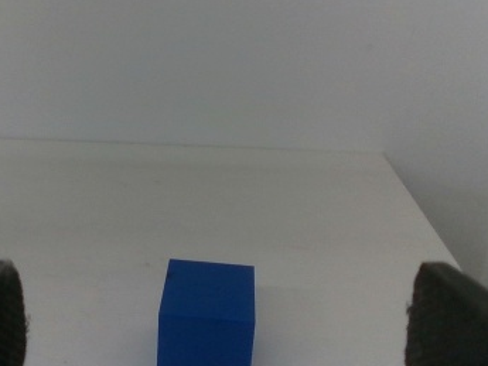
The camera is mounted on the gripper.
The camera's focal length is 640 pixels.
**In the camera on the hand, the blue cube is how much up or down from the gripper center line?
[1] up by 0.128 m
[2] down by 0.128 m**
2

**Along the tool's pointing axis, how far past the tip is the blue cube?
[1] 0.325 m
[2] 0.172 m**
2

